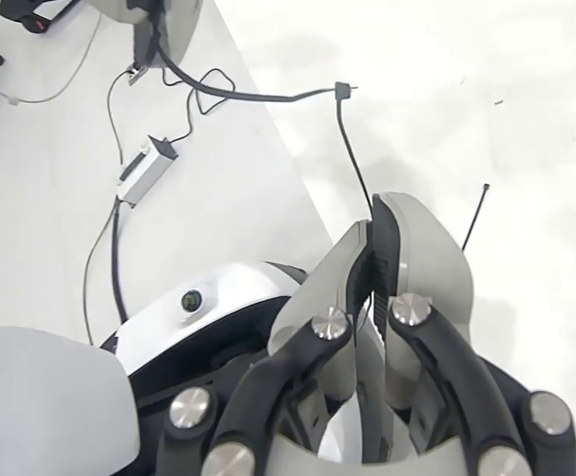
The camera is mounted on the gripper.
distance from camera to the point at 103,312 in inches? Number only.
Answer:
60.7
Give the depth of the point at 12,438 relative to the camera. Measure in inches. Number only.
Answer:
13.9
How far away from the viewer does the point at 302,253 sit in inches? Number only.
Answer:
44.5
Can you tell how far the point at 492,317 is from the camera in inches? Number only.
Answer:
11.2
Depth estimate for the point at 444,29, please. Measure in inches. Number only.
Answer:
14.1
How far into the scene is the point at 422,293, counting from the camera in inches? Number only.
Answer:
3.5
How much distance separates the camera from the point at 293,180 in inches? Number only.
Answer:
47.4
